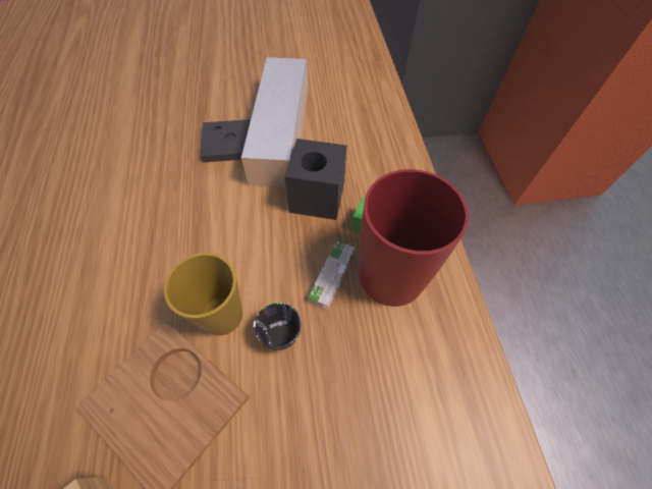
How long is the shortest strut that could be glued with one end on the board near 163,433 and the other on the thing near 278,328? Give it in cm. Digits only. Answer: 4.9
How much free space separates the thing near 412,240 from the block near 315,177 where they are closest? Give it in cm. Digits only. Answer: 6.2
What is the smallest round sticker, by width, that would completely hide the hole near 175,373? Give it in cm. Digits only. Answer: 5.4
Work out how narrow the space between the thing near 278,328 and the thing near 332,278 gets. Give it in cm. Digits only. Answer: 2.9
